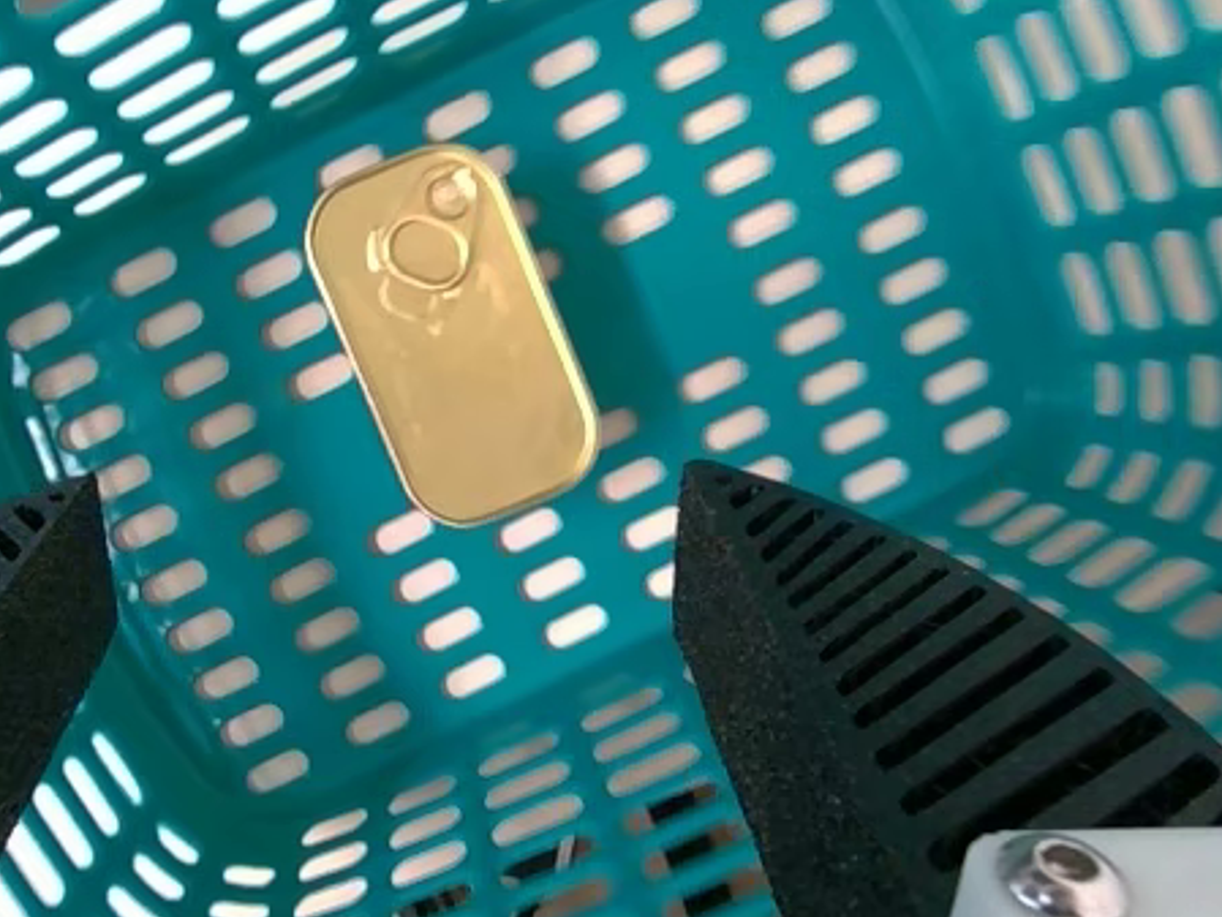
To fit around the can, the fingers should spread 57 mm.
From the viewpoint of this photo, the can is 289 mm away.
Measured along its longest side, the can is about 101 mm.
